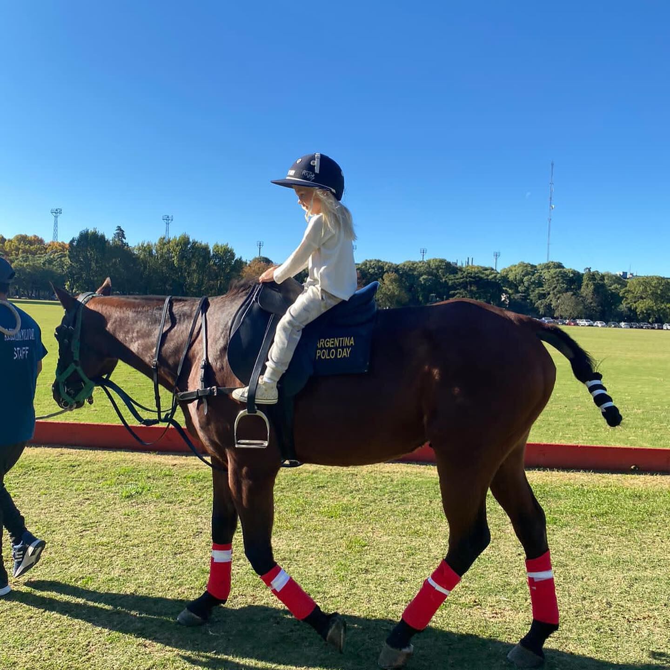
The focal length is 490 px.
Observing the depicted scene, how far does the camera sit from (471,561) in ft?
9.24

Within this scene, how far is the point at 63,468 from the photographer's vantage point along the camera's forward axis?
5.76 m

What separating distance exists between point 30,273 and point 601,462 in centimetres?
9056

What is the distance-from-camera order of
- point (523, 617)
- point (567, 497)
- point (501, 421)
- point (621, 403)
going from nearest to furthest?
point (501, 421)
point (523, 617)
point (567, 497)
point (621, 403)

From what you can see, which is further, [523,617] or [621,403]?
[621,403]

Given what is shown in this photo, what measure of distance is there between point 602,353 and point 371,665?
26.8 metres

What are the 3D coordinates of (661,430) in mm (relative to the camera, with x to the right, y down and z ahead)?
(5987, 1745, 9047)

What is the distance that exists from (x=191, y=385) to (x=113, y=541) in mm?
1986

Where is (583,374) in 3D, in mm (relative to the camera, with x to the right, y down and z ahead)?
(1523, 241, 3025)

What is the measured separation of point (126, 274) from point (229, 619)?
7273 cm

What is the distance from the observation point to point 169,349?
3.39 metres

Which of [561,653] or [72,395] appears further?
[72,395]

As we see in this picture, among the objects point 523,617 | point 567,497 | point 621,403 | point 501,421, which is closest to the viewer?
point 501,421

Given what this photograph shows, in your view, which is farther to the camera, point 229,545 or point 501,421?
point 229,545

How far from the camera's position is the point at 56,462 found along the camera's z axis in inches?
234

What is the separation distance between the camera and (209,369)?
10.1 ft

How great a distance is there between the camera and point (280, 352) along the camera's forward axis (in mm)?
2734

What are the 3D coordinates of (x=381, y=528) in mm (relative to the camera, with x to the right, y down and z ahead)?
(425, 1775, 4527)

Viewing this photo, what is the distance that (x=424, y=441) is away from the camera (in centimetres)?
296

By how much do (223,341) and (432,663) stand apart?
2.27 metres

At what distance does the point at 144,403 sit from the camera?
1041 cm

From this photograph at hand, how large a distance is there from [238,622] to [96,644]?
0.85 metres

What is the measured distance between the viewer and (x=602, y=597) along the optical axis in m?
3.48
